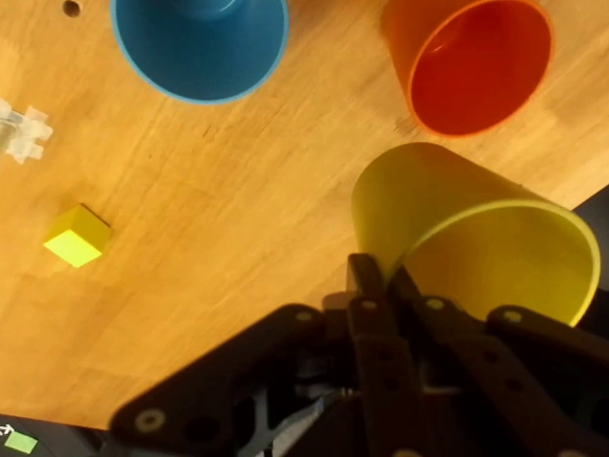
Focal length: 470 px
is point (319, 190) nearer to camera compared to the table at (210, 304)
yes

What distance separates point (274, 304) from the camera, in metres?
0.500 metres

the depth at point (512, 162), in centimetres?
40.6 centimetres

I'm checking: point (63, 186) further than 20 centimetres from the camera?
yes

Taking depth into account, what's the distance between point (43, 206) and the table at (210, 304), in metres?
0.189 metres

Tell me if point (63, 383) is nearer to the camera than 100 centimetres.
yes

